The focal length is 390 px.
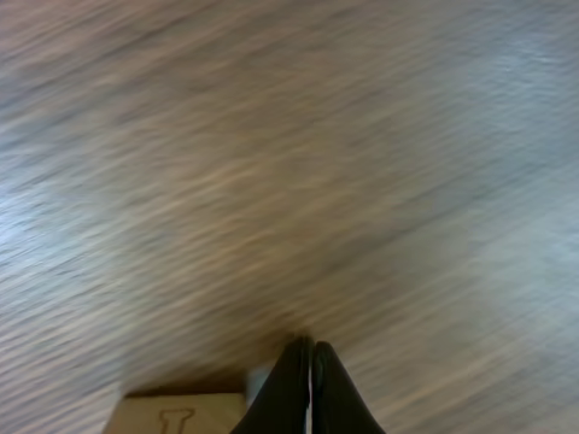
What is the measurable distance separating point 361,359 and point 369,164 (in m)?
0.049

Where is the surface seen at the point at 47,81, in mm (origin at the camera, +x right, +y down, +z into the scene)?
(-48, -27, 79)

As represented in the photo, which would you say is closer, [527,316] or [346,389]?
[346,389]

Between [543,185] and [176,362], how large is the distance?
9.8cm

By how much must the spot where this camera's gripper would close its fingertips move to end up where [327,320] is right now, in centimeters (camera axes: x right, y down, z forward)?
(0.4, -0.9, 0.0)

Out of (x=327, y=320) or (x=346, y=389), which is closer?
(x=346, y=389)

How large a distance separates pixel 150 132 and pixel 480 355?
98 mm

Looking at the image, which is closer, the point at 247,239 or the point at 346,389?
the point at 346,389

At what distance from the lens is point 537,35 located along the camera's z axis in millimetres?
84

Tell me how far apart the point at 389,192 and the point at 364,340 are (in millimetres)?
38

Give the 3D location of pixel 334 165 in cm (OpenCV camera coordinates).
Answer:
(1.0, -1.1, 8.7)

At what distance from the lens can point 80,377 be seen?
9.4 cm

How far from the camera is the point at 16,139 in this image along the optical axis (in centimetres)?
8.1

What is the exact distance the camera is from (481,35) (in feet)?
0.271

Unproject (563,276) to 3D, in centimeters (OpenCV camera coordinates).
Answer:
(7.2, 1.6, 9.8)

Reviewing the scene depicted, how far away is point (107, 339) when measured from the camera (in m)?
0.092

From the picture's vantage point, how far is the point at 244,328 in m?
0.094

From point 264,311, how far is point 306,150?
0.128 feet

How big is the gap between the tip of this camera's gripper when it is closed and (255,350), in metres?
0.013

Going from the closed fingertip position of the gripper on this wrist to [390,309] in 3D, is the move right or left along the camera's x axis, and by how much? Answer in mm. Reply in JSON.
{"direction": "right", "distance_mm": 20}

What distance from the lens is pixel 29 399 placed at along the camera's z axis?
0.308ft

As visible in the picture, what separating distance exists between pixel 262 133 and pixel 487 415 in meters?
0.098

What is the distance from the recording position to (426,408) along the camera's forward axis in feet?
0.339

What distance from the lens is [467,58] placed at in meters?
0.084
